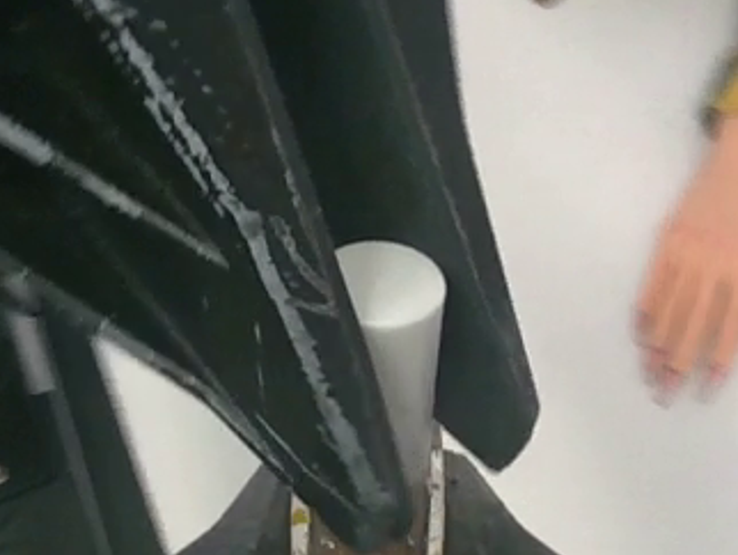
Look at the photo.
Prompt: which one is more distant the spot at pixel 454,216 or the spot at pixel 521,189
Options: the spot at pixel 521,189 | the spot at pixel 454,216
Response: the spot at pixel 521,189

Prompt: Tell me: the spot at pixel 51,455 or the spot at pixel 617,124, which is nearer the camera?
Options: the spot at pixel 617,124 | the spot at pixel 51,455
Response: the spot at pixel 51,455

Prompt: Does the spot at pixel 319,274 lie farther from the camera than the spot at pixel 640,95?
Options: Yes | No
Response: No

Prompt: Could you tell me how far apart the spot at pixel 521,189 and the spot at pixel 454,216 really are?
Options: 0.294 meters | 0.566 meters | 2.099 meters | 1.090 meters
Response: 0.566 meters

